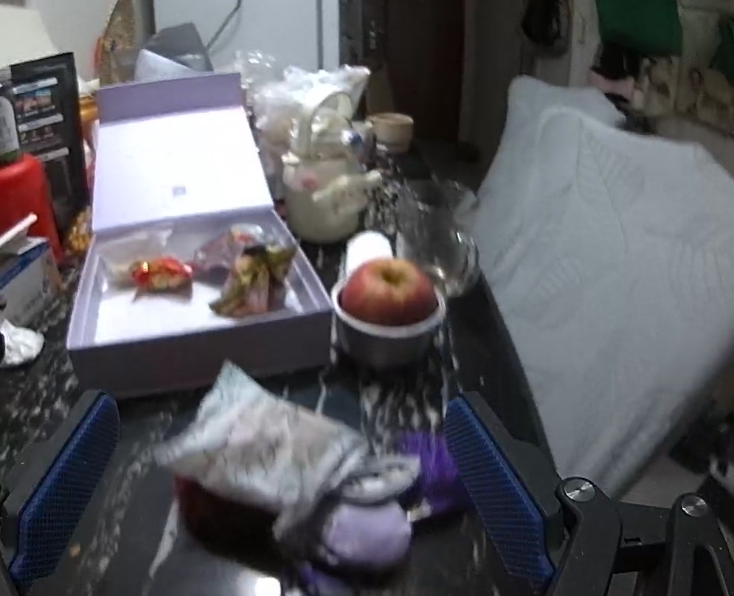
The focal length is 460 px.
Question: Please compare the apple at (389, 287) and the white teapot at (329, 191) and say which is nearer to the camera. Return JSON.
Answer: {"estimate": "apple"}

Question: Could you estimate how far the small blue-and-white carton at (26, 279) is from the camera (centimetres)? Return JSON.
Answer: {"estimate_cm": 37.9}

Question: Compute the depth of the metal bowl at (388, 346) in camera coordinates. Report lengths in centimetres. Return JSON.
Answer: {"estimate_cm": 36.3}

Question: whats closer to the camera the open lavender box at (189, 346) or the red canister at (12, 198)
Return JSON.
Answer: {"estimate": "open lavender box"}

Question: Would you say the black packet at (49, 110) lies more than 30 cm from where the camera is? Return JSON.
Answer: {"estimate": true}

